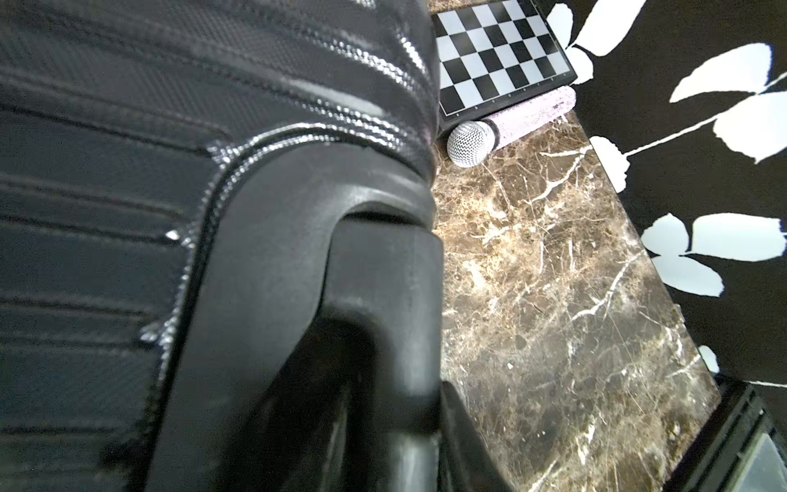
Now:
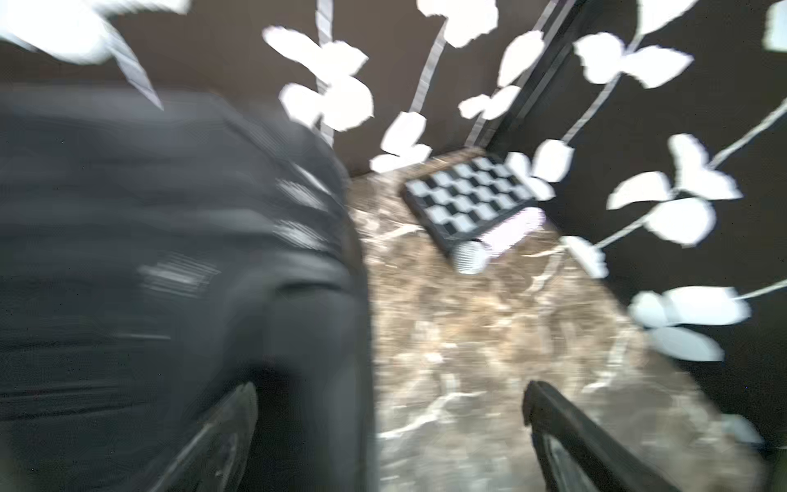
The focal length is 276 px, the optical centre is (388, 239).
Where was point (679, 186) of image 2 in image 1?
out of view
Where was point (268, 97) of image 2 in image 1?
out of view
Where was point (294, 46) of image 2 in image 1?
out of view
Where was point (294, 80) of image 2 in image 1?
out of view
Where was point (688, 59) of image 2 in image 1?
out of view
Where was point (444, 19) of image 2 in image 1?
out of view
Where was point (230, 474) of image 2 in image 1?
on the gripper
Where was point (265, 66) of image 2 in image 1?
out of view
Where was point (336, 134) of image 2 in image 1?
out of view
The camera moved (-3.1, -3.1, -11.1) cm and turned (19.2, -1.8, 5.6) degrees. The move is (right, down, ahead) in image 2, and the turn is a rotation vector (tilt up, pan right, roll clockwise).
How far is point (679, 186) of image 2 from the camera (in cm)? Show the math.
Same point in image 1: out of view, so can't triangulate
Estimated depth ≈ 44.7 cm
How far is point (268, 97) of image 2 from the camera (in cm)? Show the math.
Same point in image 1: out of view, so can't triangulate
Estimated depth ≈ 35.0 cm
